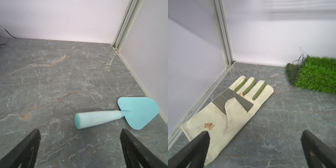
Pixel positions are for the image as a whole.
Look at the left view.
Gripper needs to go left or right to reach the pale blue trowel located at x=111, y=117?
Right.
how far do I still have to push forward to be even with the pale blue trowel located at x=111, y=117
8.1 centimeters.
